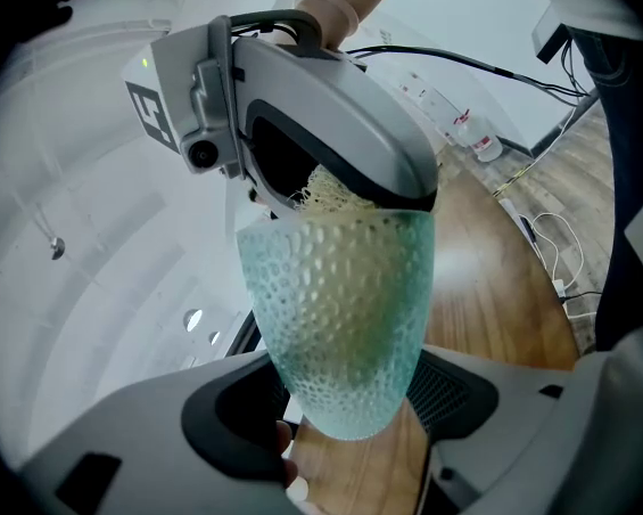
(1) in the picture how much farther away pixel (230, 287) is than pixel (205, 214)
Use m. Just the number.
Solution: 1.466
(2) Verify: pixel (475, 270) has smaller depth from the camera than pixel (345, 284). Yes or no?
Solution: No
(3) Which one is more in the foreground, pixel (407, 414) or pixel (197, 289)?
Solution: pixel (407, 414)
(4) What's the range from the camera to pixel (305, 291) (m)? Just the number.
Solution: 0.069
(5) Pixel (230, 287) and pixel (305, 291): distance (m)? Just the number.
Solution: 4.333
